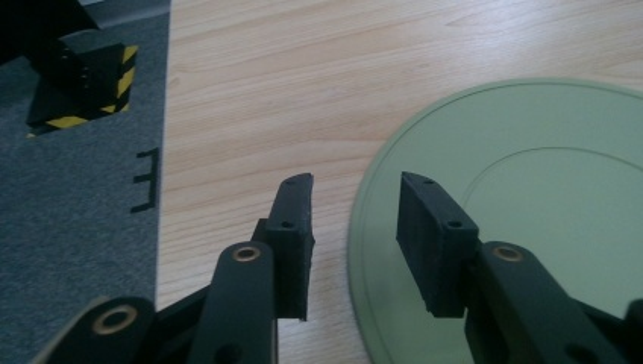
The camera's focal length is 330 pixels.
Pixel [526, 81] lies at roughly 151 mm from the camera.
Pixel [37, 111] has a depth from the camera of 1141 mm.
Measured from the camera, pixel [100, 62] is 1233 mm away.
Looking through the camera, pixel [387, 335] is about 109 mm away.
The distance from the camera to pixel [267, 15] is 206 mm.
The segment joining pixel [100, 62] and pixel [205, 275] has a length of 1440 mm.
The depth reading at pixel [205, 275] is 132 mm.
